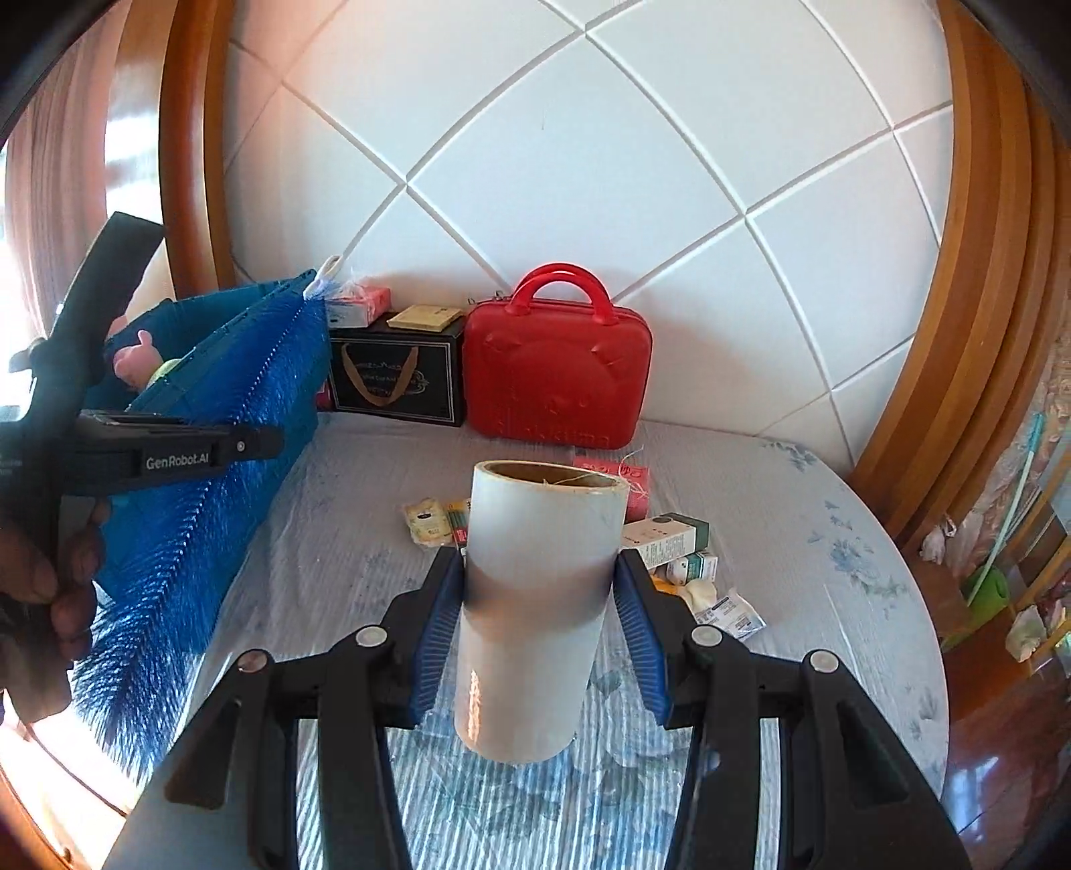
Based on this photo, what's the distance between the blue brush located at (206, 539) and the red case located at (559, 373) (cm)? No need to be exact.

53 cm

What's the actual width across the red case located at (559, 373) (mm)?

291 mm

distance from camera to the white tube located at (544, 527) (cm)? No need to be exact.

10 cm

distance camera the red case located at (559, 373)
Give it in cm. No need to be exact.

62 cm

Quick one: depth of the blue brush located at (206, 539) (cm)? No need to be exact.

34 cm

